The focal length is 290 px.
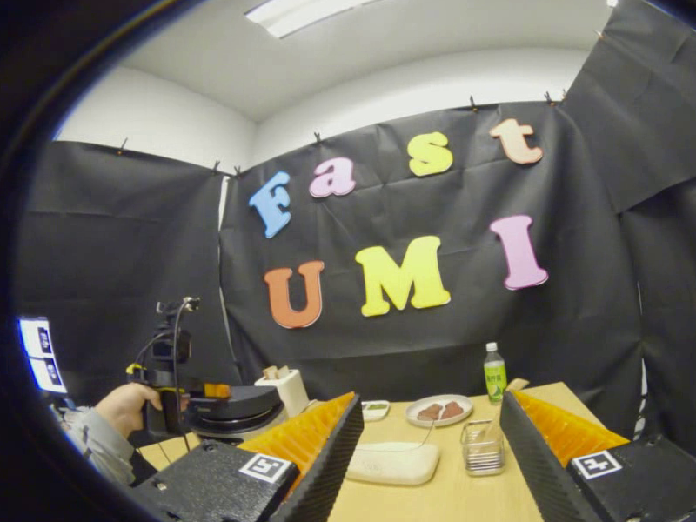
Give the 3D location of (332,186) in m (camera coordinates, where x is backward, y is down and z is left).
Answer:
(-1.279, -0.389, 0.085)

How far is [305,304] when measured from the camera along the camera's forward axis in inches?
47.41

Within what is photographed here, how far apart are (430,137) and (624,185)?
0.863 metres

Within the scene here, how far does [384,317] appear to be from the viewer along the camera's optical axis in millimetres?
1066

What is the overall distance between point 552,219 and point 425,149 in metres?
0.645

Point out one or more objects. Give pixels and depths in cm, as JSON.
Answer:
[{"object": "white rectangular slab", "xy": [393, 463], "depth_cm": 38.1}]

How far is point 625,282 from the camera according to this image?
65.3 centimetres

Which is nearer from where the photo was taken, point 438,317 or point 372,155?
point 438,317

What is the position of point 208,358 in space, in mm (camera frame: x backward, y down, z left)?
(-1156, 484, 704)

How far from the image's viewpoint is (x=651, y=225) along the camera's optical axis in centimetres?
51.1

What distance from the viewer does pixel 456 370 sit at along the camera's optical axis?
909 mm

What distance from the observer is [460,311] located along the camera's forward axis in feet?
3.112

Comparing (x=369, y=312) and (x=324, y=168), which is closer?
(x=369, y=312)

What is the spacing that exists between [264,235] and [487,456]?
4.374 feet

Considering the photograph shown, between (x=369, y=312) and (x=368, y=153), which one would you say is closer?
(x=369, y=312)

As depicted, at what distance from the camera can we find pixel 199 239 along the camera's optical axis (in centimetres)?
133.0

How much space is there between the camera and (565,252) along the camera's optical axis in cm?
81.8

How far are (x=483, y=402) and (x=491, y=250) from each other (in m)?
0.614
